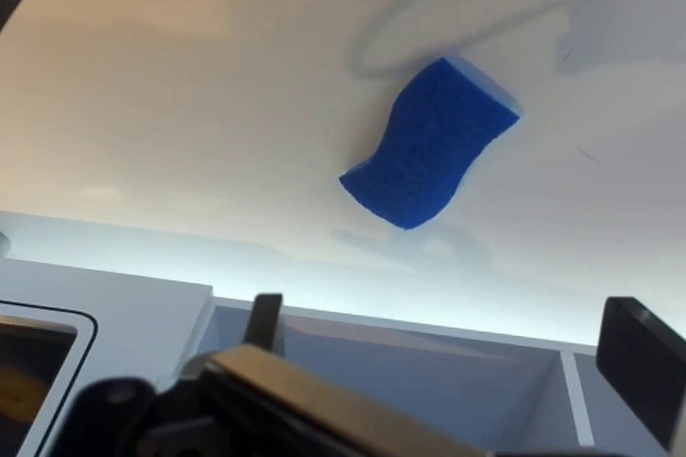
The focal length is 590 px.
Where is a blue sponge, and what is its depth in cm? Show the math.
Pixel: (431, 145)
Endpoints: (371, 211), (485, 75)
Apparent span = sqrt((485 - 371)**2 + (211 - 75)**2) = 177 px
True span ~ 12.1 cm
Depth = focal length * true span / apparent span = 590 * 12.1 / 177 = 40.3 cm
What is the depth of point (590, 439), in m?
0.347
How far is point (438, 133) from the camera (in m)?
0.387
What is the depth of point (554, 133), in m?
0.391
